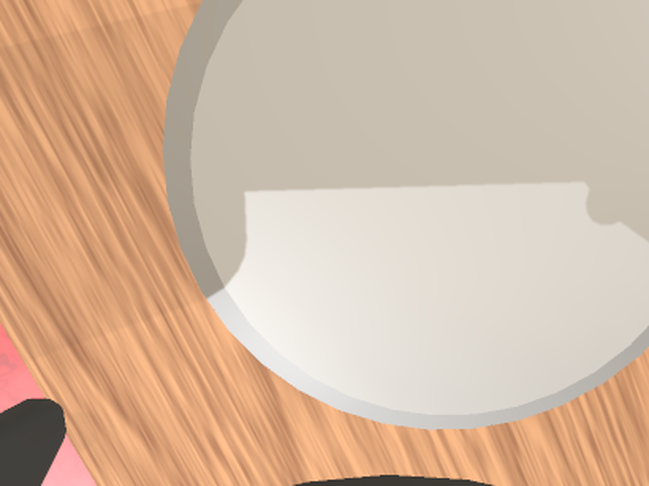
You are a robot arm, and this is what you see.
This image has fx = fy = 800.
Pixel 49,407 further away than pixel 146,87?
no
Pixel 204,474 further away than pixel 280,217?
yes
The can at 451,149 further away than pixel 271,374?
no
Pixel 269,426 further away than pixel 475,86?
yes
